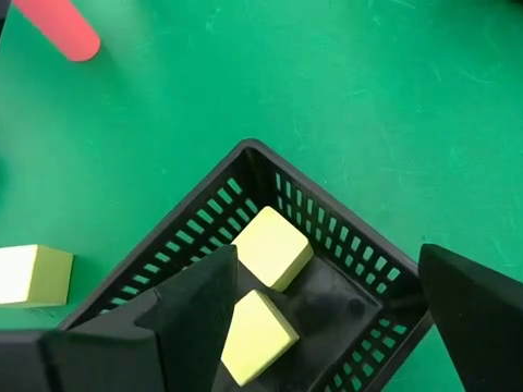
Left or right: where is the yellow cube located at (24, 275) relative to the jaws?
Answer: left
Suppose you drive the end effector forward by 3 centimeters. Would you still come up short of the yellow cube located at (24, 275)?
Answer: yep
